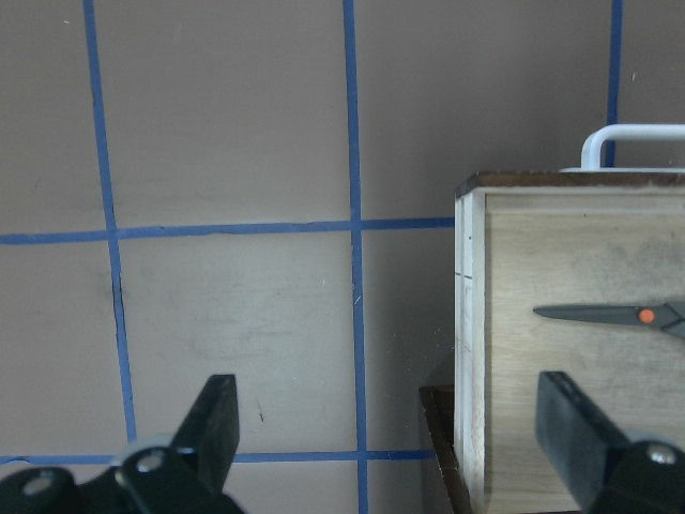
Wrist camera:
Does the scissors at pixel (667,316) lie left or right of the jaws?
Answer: right
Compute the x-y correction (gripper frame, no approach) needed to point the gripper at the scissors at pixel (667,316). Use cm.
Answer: right by 21.7 cm and down by 4.9 cm
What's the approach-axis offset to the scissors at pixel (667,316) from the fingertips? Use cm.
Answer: 20.8 cm
